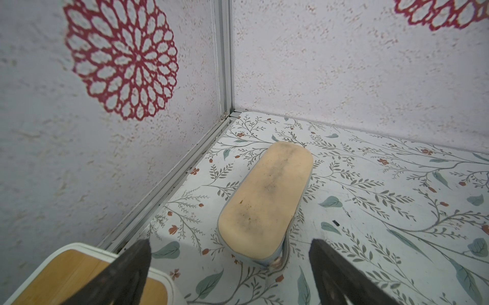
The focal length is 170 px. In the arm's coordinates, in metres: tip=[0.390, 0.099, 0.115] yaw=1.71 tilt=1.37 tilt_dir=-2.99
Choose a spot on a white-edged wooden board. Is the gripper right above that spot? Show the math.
White-edged wooden board: at (79, 272)
Going straight down, the gripper lands: below the picture
Offset right in the picture ≈ -0.123 m
Offset up in the picture ≈ 0.011 m
Picture right, in the arm's axes = (cos(yaw), sin(yaw)) = (cos(1.71), sin(1.71)) = (-0.139, 0.990)
Picture up, in the arm's axes = (-sin(yaw), cos(yaw)) = (-0.990, -0.139)
Move = offset right × picture right + offset up × picture up = -0.123 × (-0.139, 0.990) + 0.011 × (-0.990, -0.139) = (0.006, -0.123) m
Goal = tip + move = (0.390, 0.099) + (0.006, -0.123) = (0.396, -0.024) m
Distance to move = √(0.006² + (-0.123)²) = 0.123 m
Lined up (within 0.02 m)? 0.123 ≥ 0.02, so no
